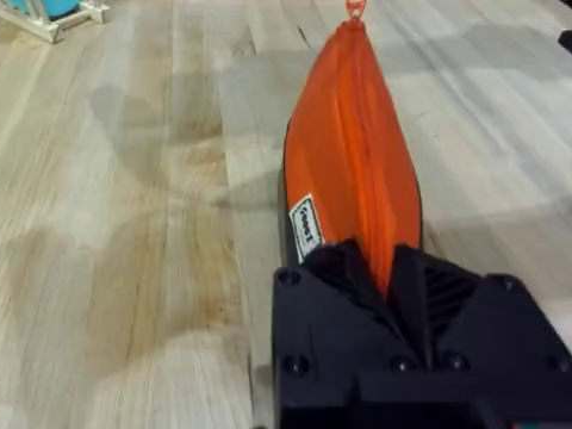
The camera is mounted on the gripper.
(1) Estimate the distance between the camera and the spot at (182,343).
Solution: 24.0 cm
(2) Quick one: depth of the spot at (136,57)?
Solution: 46.5 cm
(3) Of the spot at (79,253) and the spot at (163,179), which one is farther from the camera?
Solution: the spot at (163,179)
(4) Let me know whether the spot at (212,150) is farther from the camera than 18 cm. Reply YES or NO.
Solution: YES
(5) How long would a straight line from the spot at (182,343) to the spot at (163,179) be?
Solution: 14.1 cm
